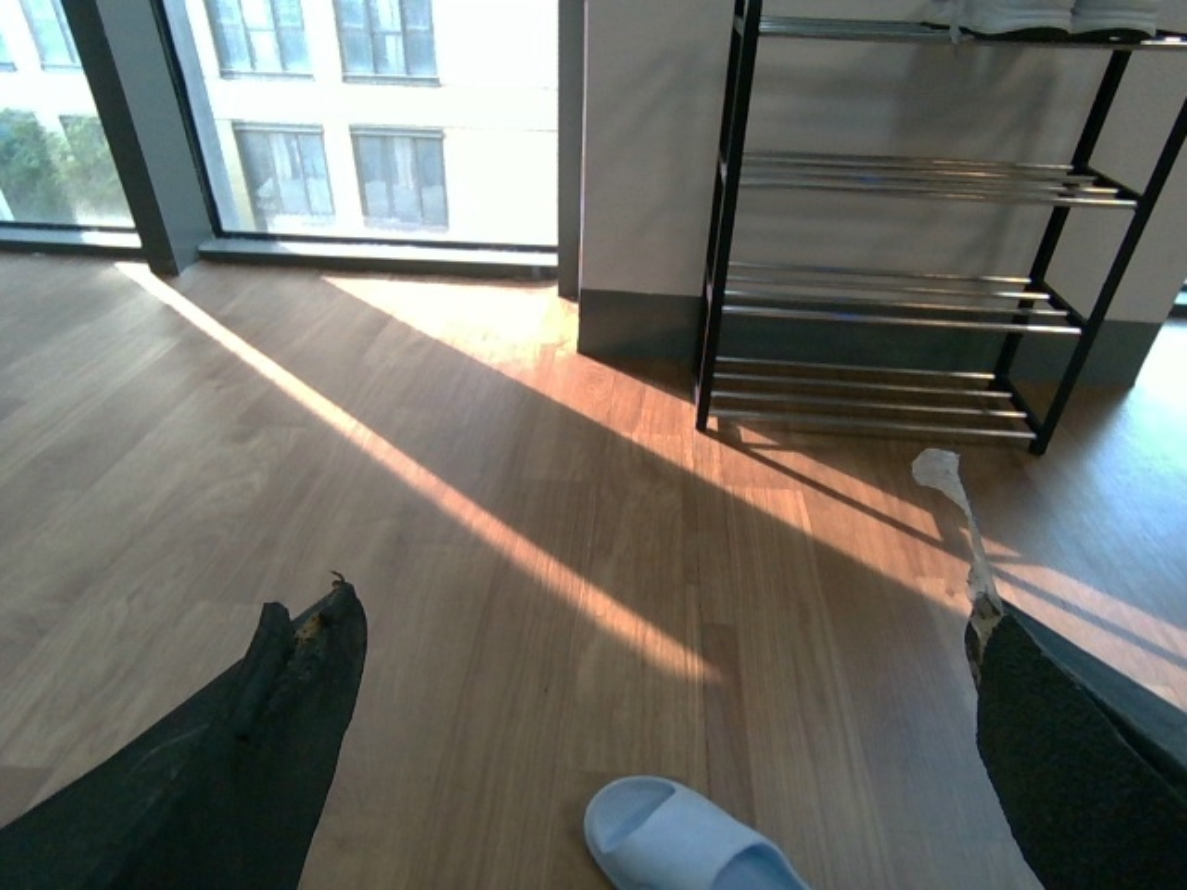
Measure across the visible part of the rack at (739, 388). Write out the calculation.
Physical size ~ 54.0 cm
Opposite edges: (712, 213), (1136, 247)
Size in the image = sqrt((1136 - 712)**2 + (247 - 213)**2) = 425 px
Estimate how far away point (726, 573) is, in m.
0.83
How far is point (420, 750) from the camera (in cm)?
65.0
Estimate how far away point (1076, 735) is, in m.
0.08
